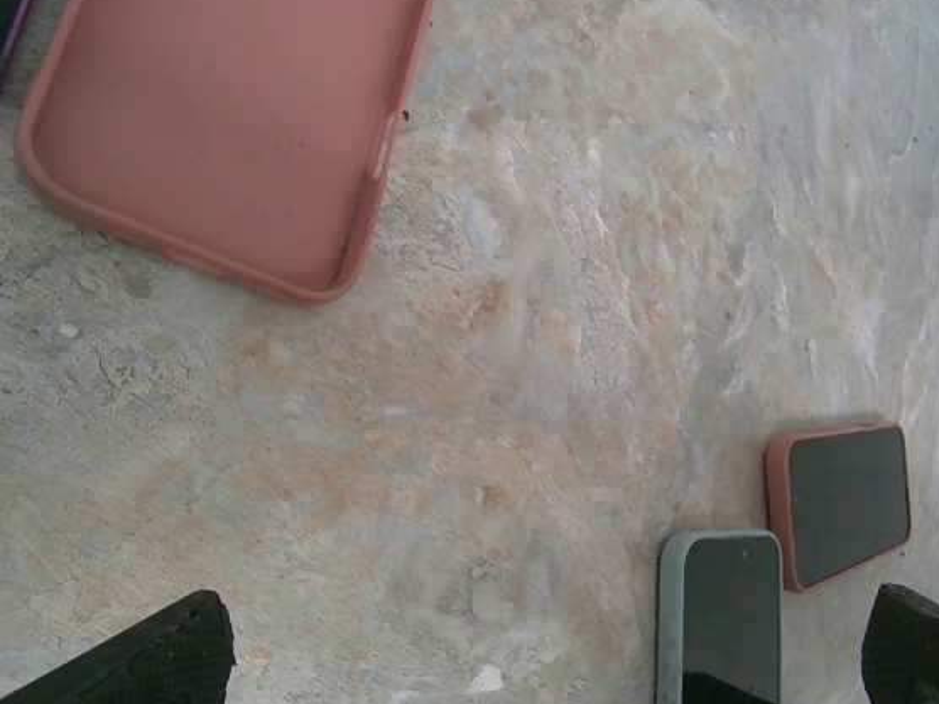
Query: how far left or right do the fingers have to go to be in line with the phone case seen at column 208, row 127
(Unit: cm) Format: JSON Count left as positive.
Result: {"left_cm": 8.0}
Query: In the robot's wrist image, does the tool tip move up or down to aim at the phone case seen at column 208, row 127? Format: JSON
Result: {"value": "up"}
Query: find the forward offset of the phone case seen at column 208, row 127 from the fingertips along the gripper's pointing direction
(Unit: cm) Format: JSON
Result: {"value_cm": 9.8}
